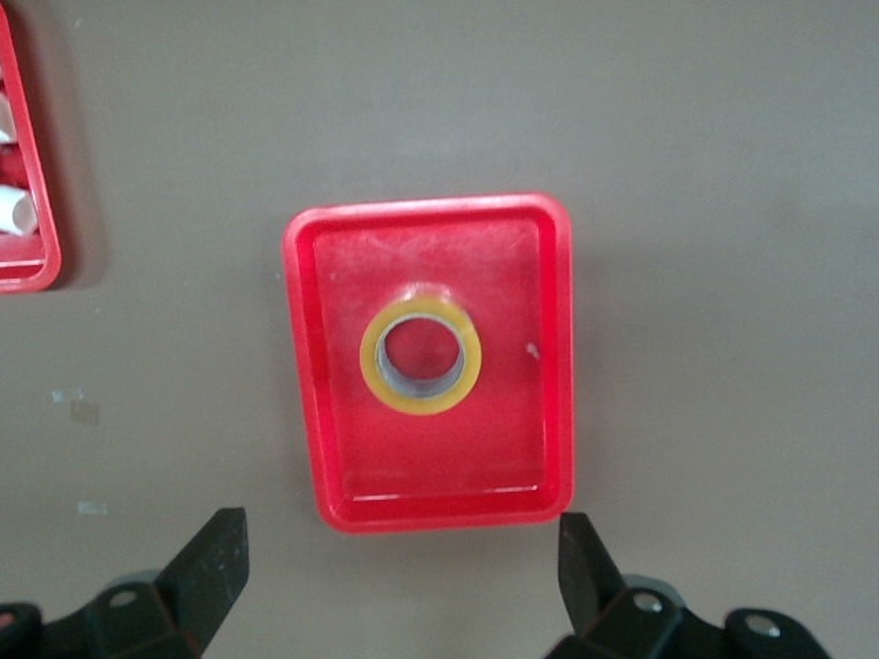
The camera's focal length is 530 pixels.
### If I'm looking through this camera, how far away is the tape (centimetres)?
50.1 cm

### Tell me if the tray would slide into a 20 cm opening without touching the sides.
nope

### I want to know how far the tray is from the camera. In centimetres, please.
55.6 cm

